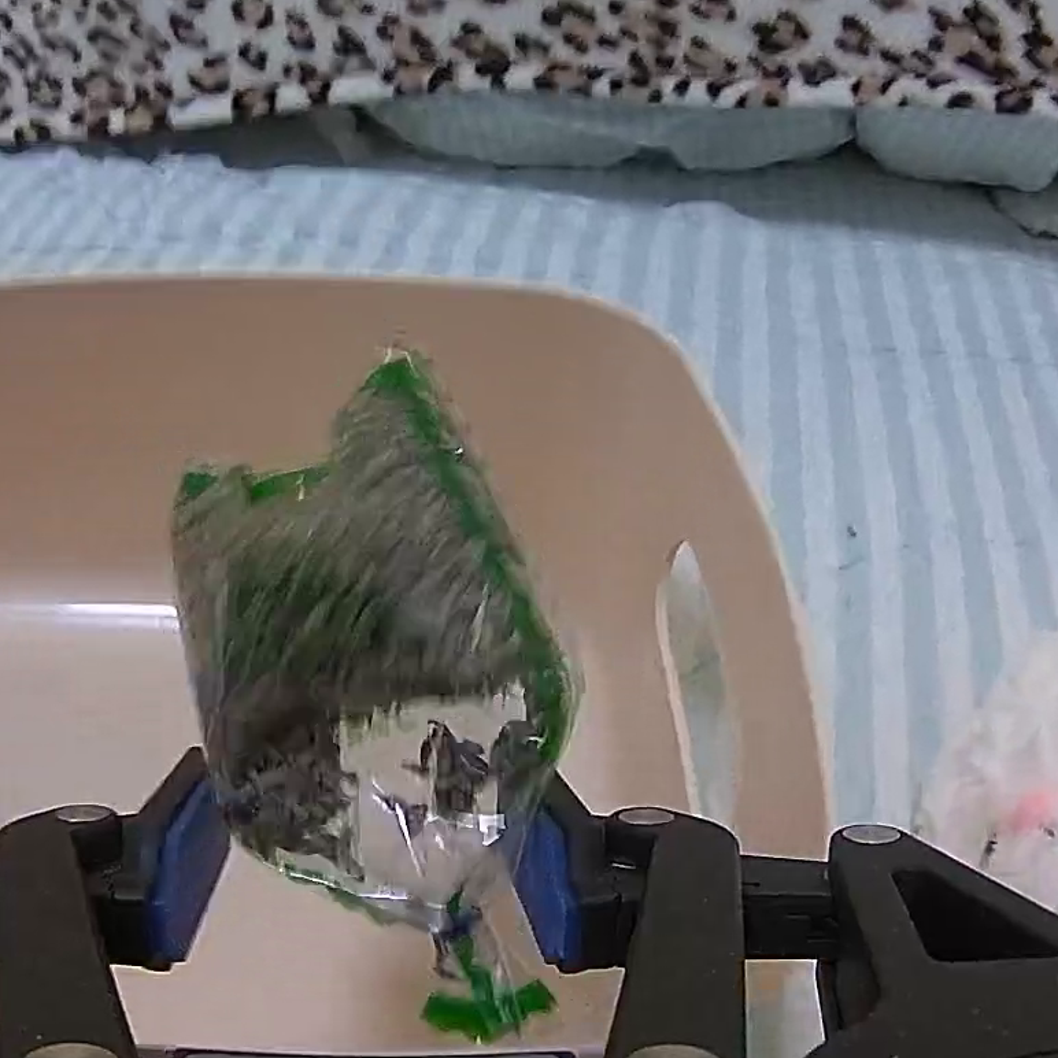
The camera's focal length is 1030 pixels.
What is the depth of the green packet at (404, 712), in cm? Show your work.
True size ~ 4.2 cm
Edge pixels: (217, 792), (560, 646)
Apparent size = sqrt((560 - 217)**2 + (792 - 646)**2) = 373 px
Depth = focal length * true size / apparent size = 1030 * 4.2 / 373 = 11.6 cm
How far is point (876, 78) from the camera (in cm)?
47.0
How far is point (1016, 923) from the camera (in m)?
0.070
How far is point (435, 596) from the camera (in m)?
0.110
